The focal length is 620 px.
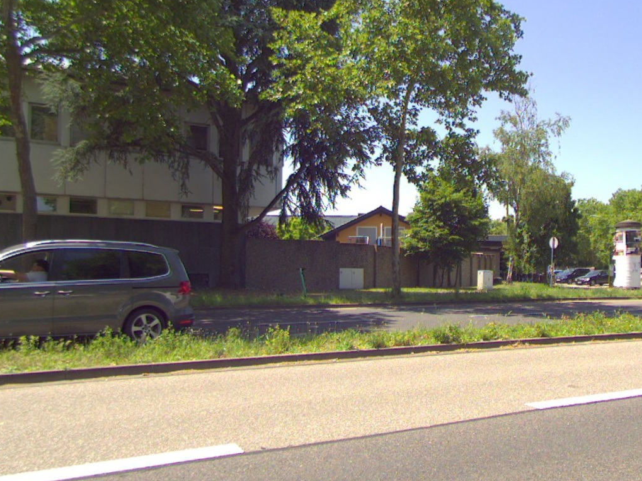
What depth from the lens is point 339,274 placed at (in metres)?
33.0

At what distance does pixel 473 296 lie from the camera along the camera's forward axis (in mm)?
21125

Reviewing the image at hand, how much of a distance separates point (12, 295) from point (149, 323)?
2.07m

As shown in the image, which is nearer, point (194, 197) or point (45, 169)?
point (45, 169)

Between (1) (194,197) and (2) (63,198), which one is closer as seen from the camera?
(2) (63,198)

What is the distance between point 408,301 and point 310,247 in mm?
11643

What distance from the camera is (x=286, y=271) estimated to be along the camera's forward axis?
3028 centimetres

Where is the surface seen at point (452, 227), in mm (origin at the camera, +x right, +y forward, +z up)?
(7517, 35052, 725)

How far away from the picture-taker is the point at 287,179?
25.3 metres

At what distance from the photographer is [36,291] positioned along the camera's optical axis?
9775mm

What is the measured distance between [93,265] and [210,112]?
14285mm

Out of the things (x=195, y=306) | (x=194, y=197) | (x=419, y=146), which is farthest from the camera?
(x=194, y=197)

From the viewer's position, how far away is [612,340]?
10.7 meters

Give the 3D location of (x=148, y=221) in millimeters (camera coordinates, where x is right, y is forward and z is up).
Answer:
(-7445, 27467, 756)

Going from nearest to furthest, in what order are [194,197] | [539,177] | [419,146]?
[419,146]
[194,197]
[539,177]

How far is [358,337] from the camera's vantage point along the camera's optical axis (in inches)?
395

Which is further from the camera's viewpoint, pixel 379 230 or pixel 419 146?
pixel 379 230

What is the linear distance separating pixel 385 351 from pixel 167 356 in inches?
126

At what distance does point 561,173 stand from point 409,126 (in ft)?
78.1

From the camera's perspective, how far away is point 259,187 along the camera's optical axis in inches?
1146

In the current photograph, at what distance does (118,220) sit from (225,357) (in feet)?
65.7

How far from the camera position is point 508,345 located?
9927 mm

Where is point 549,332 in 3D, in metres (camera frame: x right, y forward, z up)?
(4.19, 11.09, -1.61)
